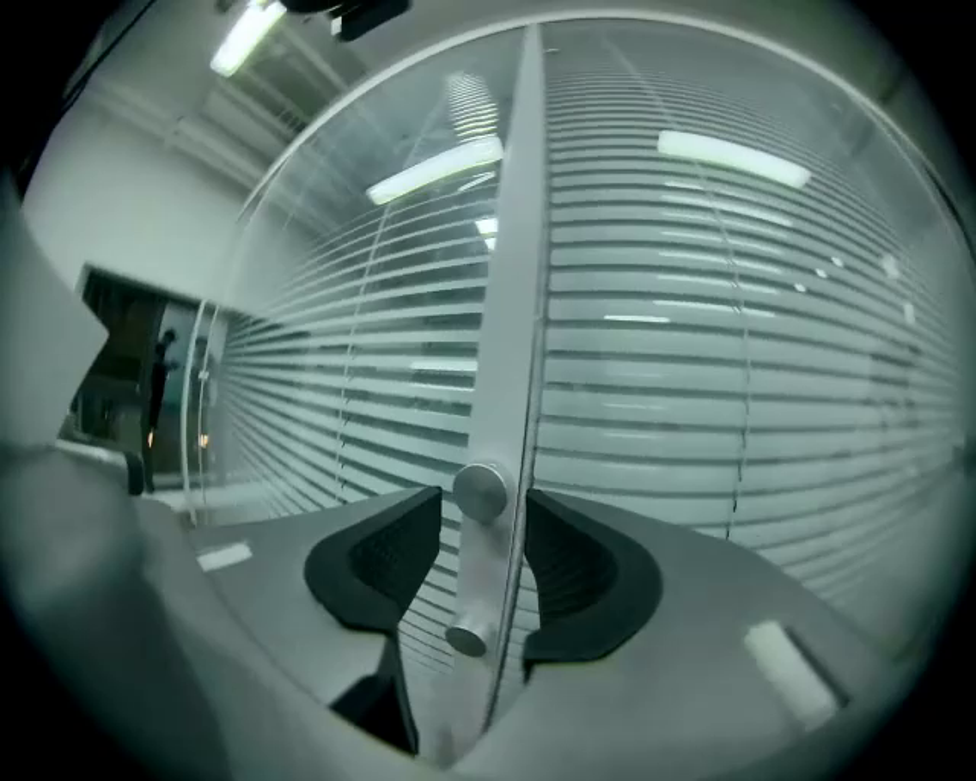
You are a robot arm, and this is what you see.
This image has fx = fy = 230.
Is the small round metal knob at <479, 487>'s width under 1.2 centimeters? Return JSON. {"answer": false}
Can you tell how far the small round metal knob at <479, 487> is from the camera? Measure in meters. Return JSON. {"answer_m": 0.107}
